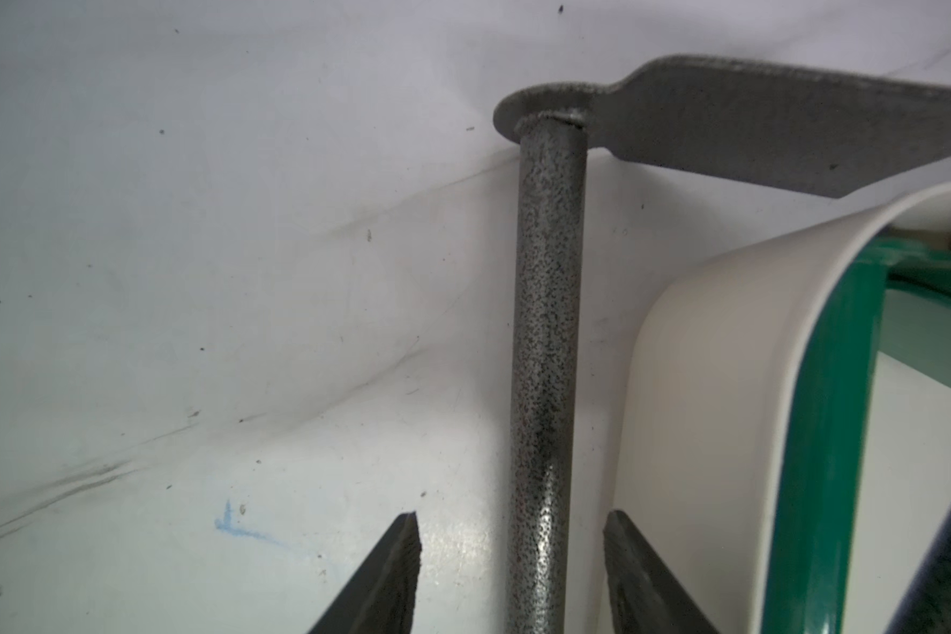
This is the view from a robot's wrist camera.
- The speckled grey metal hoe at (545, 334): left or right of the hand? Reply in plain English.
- To grasp the speckled grey metal hoe at (545, 334), the jaws have to slide right.
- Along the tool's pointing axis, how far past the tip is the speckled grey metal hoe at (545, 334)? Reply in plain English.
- Along where the gripper points, the separation between its tips and the speckled grey metal hoe at (545, 334) is 3.9 cm.
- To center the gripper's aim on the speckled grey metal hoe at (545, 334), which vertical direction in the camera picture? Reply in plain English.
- To face the speckled grey metal hoe at (545, 334) head-on, the arm should shift in its camera frame up.
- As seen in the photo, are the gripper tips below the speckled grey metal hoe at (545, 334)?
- Yes.
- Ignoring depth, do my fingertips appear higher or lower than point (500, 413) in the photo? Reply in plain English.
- The fingertips are lower in the photo.
